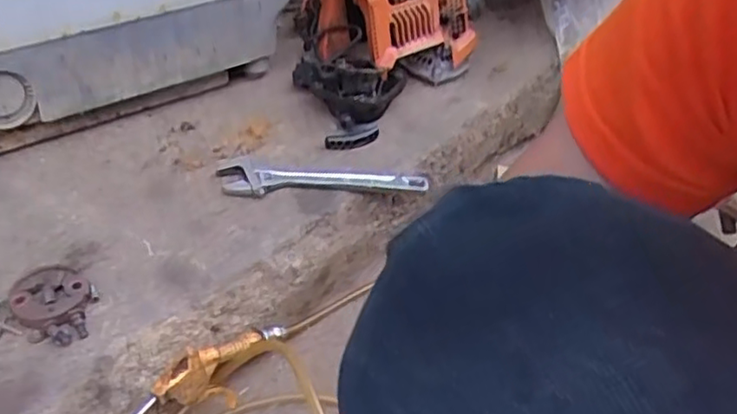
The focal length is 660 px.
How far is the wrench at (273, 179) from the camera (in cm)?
79.1
